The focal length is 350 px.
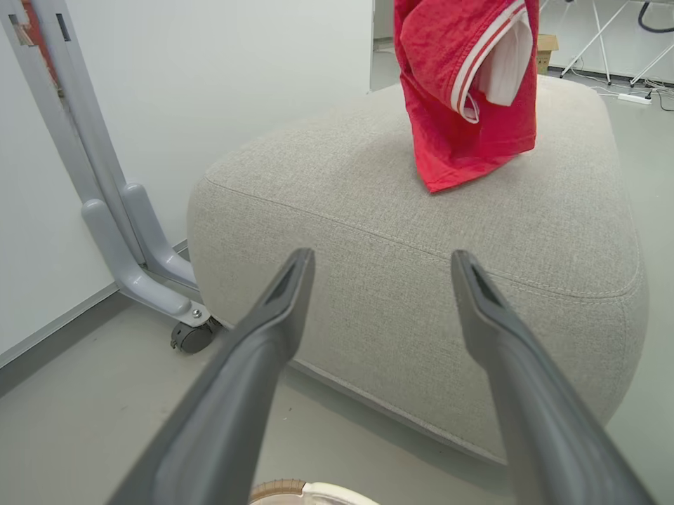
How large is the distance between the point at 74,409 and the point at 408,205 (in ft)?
1.910

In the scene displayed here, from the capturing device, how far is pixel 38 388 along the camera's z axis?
572 millimetres

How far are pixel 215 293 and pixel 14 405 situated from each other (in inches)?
14.75

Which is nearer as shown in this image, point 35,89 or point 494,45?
point 494,45

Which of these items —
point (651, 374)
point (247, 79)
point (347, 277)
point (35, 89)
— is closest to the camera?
point (347, 277)

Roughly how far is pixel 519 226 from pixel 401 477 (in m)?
0.367

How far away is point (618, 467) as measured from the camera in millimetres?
47

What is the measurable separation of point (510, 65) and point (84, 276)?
27.53 inches

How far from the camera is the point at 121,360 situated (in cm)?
61.3

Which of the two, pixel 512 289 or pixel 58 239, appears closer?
pixel 512 289

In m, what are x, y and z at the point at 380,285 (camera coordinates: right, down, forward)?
(0.043, 0.032, 0.332)

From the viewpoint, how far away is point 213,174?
45.3 cm

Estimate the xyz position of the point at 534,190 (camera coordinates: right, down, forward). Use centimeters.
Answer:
(21.3, -6.7, 34.7)

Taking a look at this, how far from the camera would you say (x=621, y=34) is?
2.456 m

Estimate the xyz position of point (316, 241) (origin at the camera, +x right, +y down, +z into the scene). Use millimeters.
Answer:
(-20, -12, 362)

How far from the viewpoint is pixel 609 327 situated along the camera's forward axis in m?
0.265

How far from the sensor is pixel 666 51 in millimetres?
2459

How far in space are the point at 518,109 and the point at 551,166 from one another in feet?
0.335

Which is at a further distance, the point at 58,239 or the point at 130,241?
the point at 130,241

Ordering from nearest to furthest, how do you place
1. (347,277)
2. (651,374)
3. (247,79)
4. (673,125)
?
(347,277) < (651,374) < (247,79) < (673,125)

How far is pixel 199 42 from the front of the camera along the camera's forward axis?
2.150 ft

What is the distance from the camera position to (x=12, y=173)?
0.483 meters

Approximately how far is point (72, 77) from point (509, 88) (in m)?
0.590
